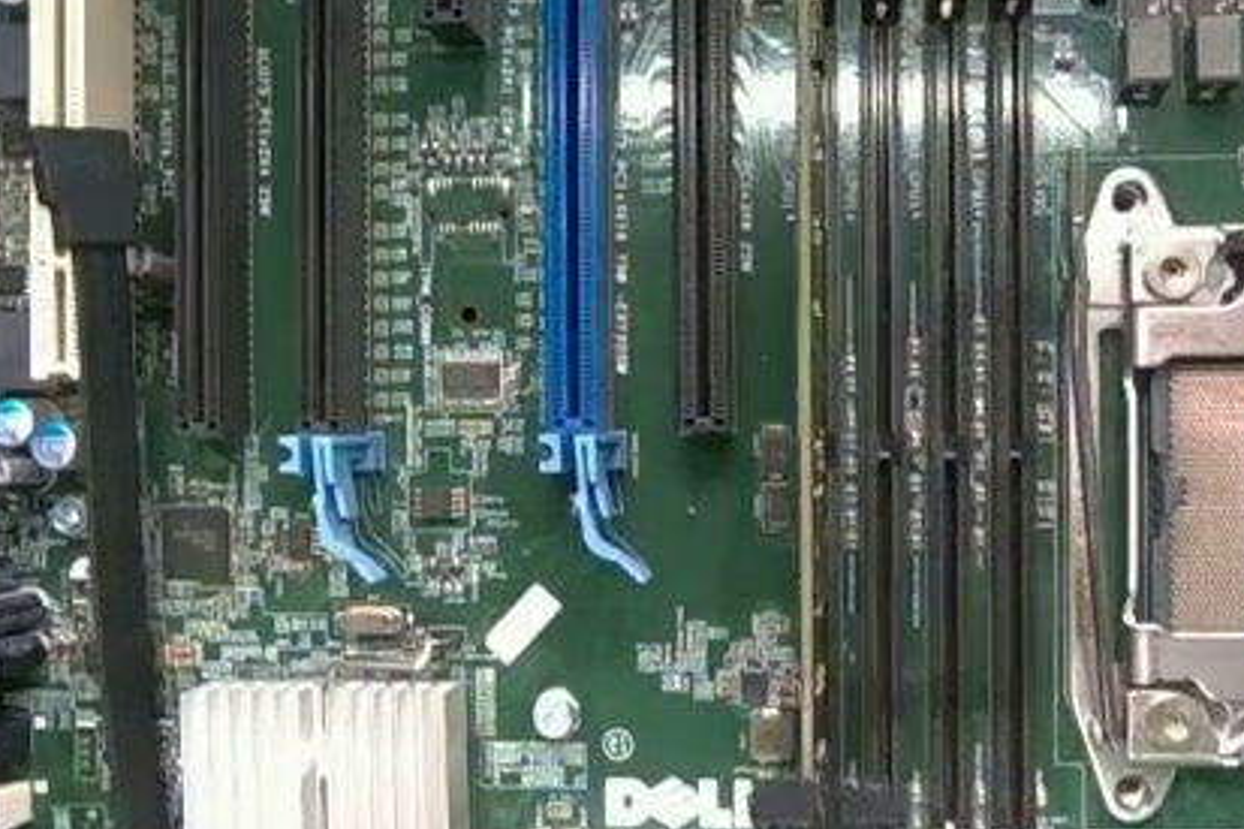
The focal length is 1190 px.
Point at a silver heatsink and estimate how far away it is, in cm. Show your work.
Location: (326, 794)
Edges: (185, 818), (468, 811)
Span in pixels = sqrt((468 - 185)^2 + (818 - 811)^2) = 283 px
Physical span ≈ 4.4 cm
Depth = focal length * physical span / span in pixels = 1190 * 4.4 / 283 = 18.5 cm
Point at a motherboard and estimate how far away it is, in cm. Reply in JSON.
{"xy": [850, 245], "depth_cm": 18.8}
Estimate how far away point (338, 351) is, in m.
0.19
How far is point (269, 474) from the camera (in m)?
0.20
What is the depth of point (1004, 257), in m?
0.19
